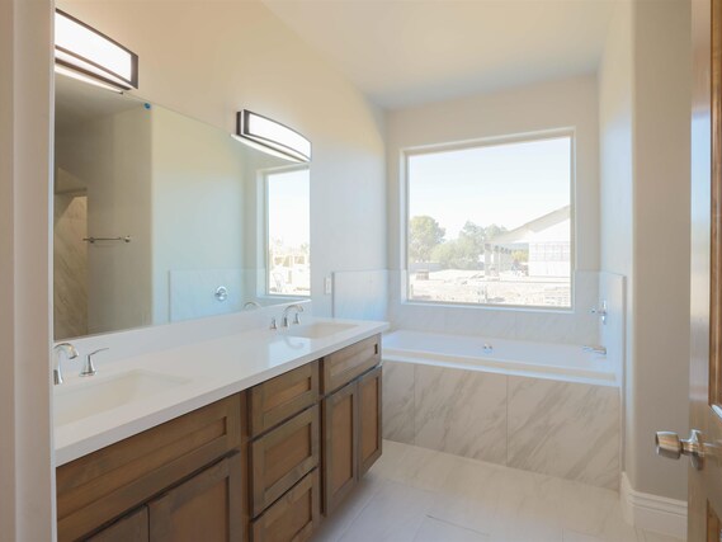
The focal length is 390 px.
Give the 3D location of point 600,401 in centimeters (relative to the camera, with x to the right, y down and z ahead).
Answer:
(139, 76, 226)

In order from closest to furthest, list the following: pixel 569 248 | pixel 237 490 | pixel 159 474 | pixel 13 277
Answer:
1. pixel 13 277
2. pixel 159 474
3. pixel 237 490
4. pixel 569 248

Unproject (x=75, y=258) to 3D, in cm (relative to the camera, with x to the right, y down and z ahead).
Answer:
(-98, -4, 136)

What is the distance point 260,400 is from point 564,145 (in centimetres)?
320

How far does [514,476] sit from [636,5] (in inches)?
101

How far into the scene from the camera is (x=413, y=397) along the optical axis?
9.03 feet

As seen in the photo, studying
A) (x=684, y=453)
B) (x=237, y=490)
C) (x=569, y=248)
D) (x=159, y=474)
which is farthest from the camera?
(x=569, y=248)

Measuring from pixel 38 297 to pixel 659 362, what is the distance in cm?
228

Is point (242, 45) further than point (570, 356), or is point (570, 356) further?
point (570, 356)

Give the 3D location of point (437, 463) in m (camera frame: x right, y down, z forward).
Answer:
(0.48, 1.22, 2.49)

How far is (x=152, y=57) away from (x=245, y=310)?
1220 mm

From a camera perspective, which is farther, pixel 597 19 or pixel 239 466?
pixel 597 19

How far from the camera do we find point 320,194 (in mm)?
2765

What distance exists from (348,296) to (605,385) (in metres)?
1.79

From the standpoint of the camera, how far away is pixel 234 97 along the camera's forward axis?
6.69ft

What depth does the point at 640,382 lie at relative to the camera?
1872mm

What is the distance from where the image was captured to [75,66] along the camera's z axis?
134 centimetres

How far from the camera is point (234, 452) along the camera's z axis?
1245mm

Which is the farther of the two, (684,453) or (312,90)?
(312,90)

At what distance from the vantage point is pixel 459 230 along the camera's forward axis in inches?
145

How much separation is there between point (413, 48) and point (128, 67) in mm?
1876

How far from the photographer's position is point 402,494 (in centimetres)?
216

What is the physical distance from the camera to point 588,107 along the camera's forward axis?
10.1 ft
